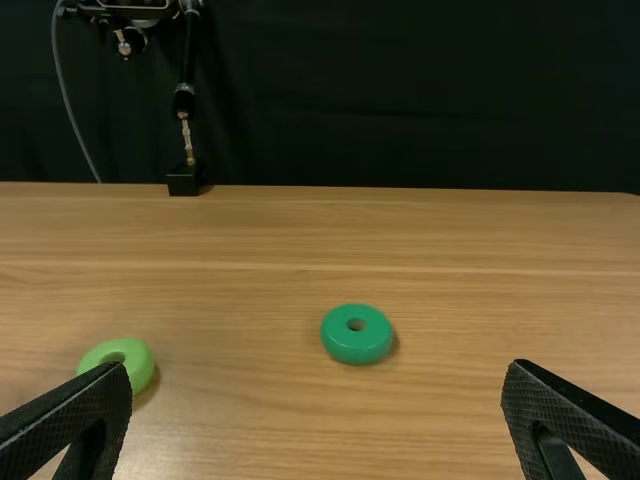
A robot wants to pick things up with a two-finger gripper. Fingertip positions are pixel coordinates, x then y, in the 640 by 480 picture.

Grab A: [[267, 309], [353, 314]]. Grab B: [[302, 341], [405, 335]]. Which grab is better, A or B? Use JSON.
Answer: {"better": "B", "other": "finger_hits_object"}

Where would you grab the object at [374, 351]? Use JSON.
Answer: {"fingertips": [[309, 335], [404, 344]]}

